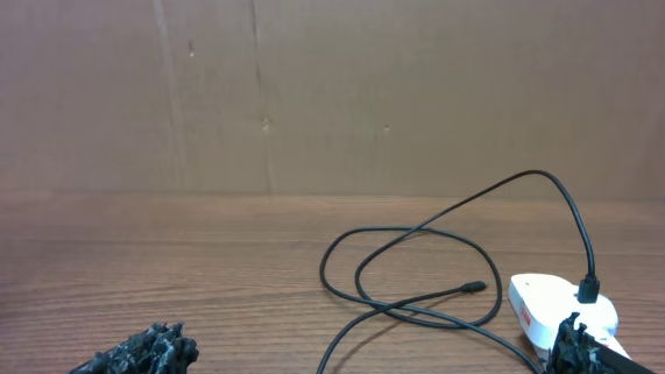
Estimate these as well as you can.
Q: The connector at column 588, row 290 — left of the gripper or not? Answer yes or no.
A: No.
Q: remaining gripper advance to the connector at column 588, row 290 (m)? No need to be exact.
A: ~0.17 m.
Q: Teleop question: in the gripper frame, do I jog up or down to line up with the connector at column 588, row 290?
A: Down.
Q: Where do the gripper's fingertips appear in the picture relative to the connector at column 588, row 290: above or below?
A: Below.
